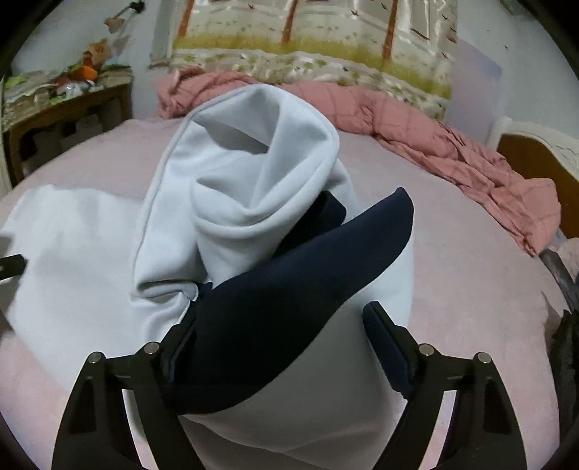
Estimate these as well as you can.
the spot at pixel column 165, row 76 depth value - 61.9 centimetres
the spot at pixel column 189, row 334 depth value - 7.7 centimetres
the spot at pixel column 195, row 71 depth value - 70.2 centimetres
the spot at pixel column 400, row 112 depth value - 64.9 centimetres
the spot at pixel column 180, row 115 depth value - 71.3 centimetres
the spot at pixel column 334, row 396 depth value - 10.5 centimetres
